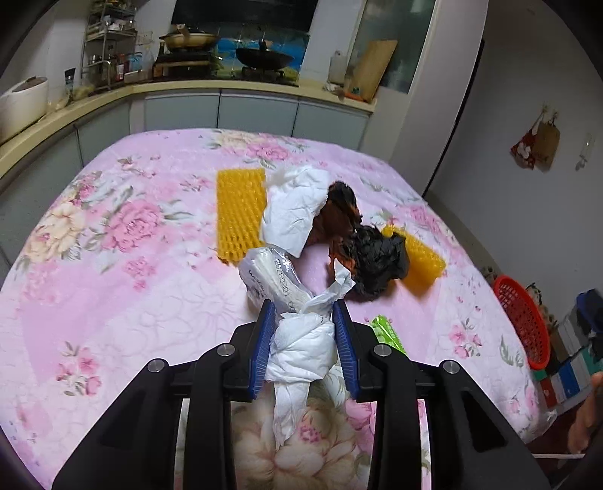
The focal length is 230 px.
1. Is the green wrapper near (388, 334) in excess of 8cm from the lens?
Yes
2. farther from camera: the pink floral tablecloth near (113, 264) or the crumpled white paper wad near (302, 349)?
pink floral tablecloth
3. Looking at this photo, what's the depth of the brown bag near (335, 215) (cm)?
20.7
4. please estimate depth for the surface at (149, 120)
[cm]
77.2
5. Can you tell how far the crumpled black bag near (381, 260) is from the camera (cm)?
18.0
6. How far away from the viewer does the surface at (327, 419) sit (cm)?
12.0
